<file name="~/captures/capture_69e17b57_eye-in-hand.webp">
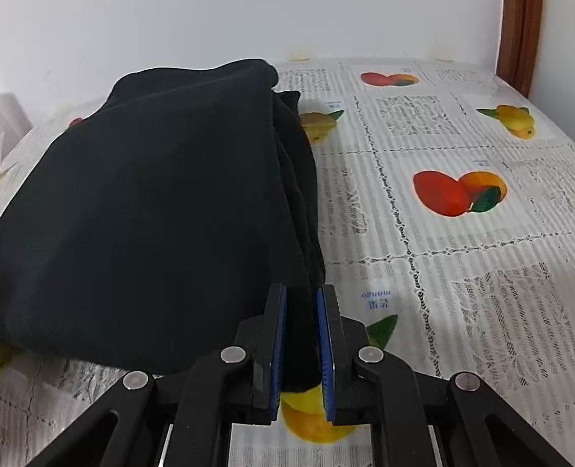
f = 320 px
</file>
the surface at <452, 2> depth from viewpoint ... 35.7 cm
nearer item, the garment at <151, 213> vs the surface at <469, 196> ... the garment at <151, 213>
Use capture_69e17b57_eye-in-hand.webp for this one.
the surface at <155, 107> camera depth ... 22.2 cm
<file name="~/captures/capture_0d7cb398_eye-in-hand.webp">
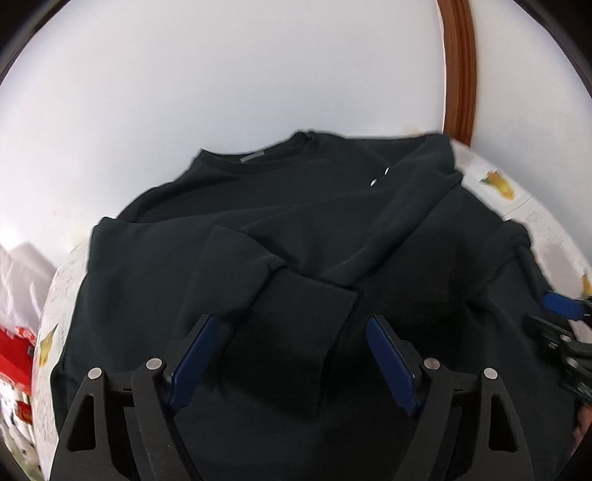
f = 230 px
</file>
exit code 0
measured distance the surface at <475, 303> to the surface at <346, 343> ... 9.8 cm
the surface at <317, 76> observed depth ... 28.6 cm
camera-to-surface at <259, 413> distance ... 10.5 cm
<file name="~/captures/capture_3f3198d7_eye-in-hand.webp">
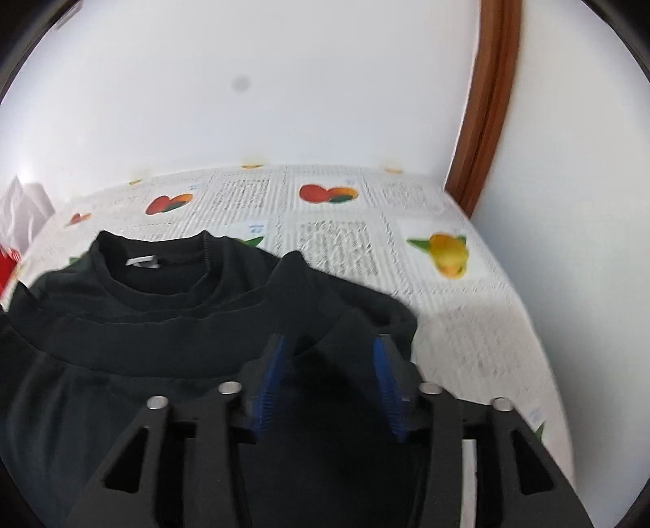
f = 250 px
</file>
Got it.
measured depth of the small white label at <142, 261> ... 20.7 cm
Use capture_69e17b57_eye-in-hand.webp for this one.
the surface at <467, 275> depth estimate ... 16.9 cm
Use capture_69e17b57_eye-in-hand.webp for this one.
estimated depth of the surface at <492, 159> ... 23.8 cm
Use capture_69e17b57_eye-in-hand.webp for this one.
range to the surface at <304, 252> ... 14.2 cm
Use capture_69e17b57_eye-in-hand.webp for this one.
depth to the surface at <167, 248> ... 14.1 cm
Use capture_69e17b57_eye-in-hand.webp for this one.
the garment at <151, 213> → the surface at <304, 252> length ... 8.0 cm
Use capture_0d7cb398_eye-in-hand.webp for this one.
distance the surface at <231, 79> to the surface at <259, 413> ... 39.2 cm
